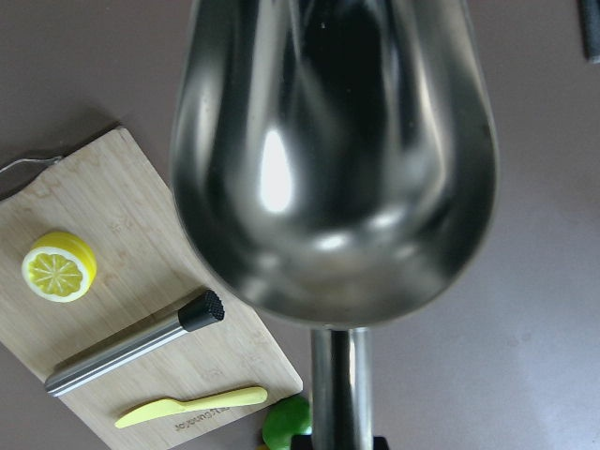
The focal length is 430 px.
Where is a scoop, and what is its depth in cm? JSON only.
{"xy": [334, 164], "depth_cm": 10.9}
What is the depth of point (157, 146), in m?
0.383
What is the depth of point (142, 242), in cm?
40.0
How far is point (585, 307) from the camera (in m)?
0.471
